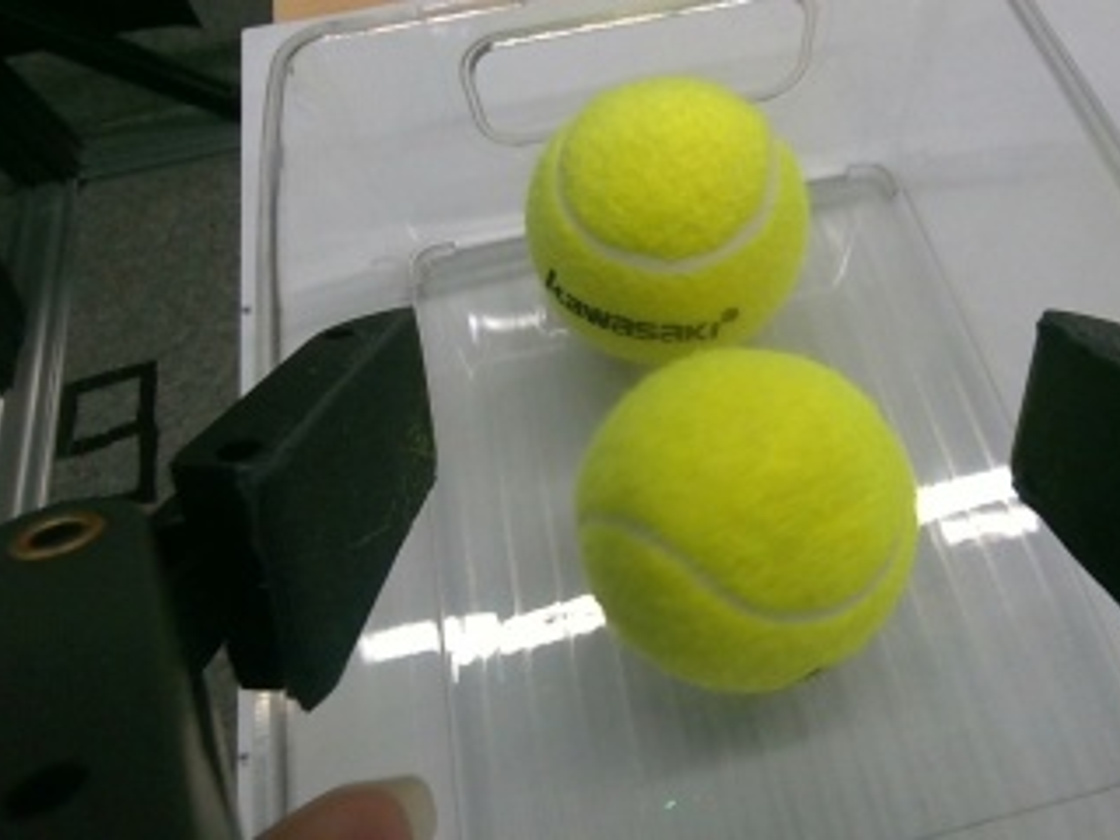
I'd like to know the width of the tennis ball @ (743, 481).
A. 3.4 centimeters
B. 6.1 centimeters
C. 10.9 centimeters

B.

